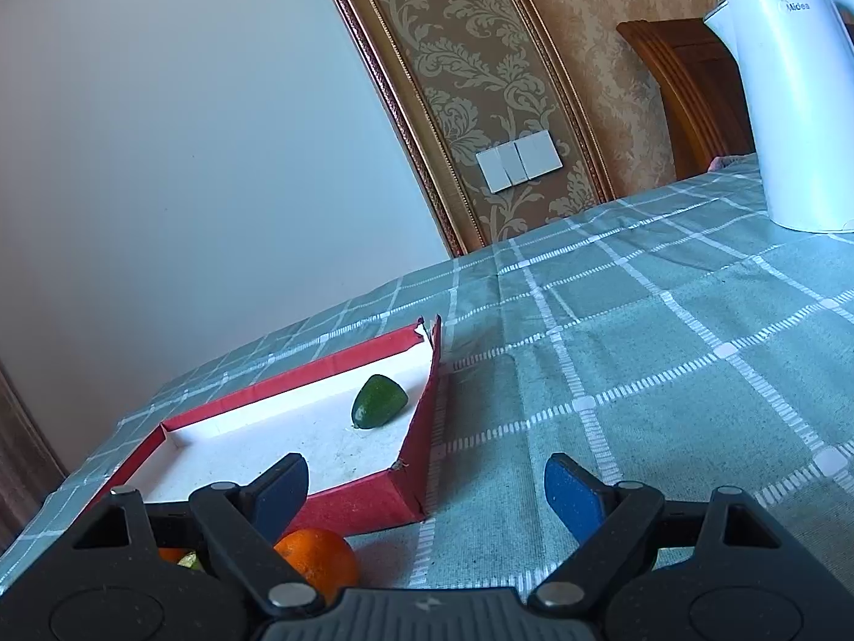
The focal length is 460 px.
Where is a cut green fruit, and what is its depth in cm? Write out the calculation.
Location: (382, 397)
Opposite edges: (354, 425), (396, 383)
Span in the image = sqrt((396 - 354)**2 + (425 - 383)**2) = 59 px
Real span ~ 4.1 cm
Distance from the camera = focal length * real span / span in the image = 460 * 4.1 / 59 = 32.0 cm
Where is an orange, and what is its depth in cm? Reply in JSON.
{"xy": [318, 554], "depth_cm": 17.2}
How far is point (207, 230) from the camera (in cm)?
88.4
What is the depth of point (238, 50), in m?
0.77
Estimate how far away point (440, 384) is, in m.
0.34
